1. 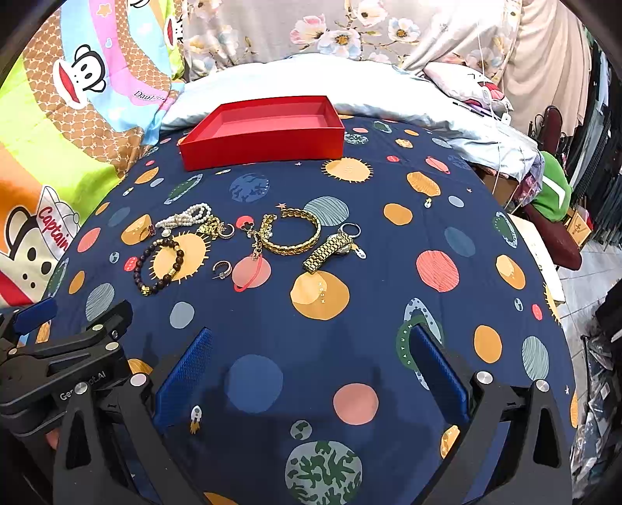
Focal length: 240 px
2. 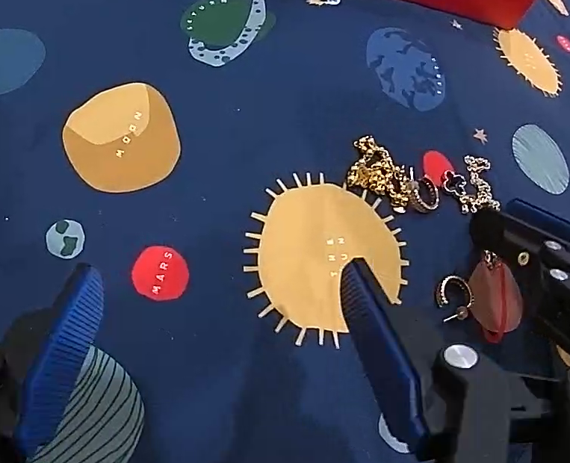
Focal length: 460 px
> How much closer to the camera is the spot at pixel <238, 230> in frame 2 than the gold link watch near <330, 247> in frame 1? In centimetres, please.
4.2 centimeters
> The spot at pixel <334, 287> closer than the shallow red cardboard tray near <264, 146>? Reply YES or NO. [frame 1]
YES
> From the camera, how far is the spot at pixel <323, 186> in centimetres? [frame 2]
18.7 centimeters
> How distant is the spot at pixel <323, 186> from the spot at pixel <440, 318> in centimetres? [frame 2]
7.3 centimeters
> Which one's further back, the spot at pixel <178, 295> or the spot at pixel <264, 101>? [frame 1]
The spot at pixel <264, 101>
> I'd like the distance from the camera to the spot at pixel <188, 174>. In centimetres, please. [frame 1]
31.5 centimeters
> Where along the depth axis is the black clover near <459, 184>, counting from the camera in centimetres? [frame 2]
21.3 centimeters
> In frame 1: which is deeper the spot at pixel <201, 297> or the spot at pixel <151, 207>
The spot at pixel <151, 207>
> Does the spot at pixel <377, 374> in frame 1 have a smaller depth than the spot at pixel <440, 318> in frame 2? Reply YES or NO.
YES
